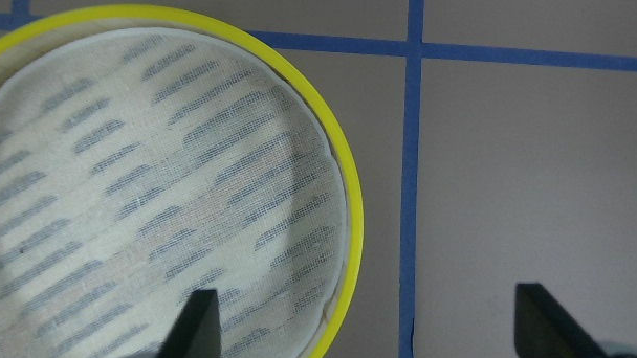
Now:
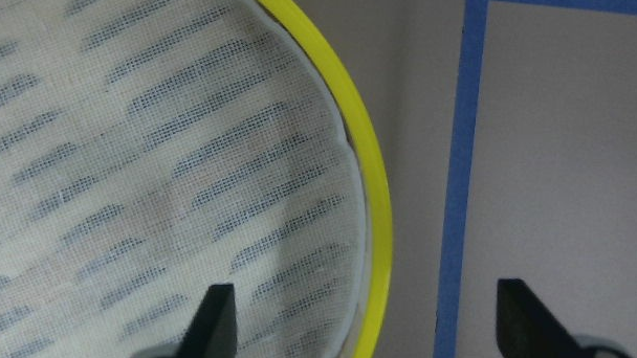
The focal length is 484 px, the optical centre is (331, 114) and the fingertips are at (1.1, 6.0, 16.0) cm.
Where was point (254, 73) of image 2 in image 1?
[268, 113]
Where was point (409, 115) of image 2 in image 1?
[372, 138]
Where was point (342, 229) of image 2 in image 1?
[330, 215]
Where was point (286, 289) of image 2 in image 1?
[294, 259]
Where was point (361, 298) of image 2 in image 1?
[345, 257]
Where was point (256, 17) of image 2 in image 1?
[268, 76]
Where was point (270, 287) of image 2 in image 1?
[283, 258]
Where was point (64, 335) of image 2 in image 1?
[140, 300]
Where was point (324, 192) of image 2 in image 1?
[317, 190]
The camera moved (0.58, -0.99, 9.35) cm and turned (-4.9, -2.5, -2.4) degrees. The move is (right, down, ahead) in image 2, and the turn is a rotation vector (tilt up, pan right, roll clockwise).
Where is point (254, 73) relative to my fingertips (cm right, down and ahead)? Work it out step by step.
In image 1: (268, 113)
Lens distortion: small
With the camera's turn undone = (268, 113) rotated by (4.9, 2.5, 2.4) degrees = (290, 69)
Shift in x = 290 - 254 = 36 px
Pixels from centre = 290 - 331 = -41 px
Depth = (focal length * move right - pixels from centre * move ahead) / shift = (484 * 0.58 - (-41) * 9.35) / 36 = (280.72 - (-383.35)) / 36 = 664.07 / 36 = 18.4 cm
Right of the camera = (x - centre x) * depth / focal length = (254 - 331) * 18.4 / 484 = -2.9 cm
Down from the camera = (y - centre y) * depth / focal length = (73 - 114) * 18.4 / 484 = -1.6 cm
From the fingertips = (right, down, depth) - fingertips = (-2.9, -1.6, 18.4) - (1.1, 6.0, 16.0) = (-4.0, -7.6, 2.4) cm
Between the fingers? no
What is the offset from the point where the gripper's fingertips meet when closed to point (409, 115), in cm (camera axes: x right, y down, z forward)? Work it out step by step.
In image 1: (372, 138)
Lens distortion: small, but the shift is too small to rely on once the turn is undone
Depth: about 20.8 cm
Right of the camera = (x - centre x) * depth / focal length = (409 - 331) * 20.8 / 484 = 3.4 cm
Down from the camera = (y - centre y) * depth / focal length = (115 - 114) * 20.8 / 484 = 0.0 cm
From the fingertips = (right, down, depth) - fingertips = (3.4, 0.0, 20.8) - (1.1, 6.0, 16.0) = (2.3, -6.0, 4.8) cm
Between the fingers? no
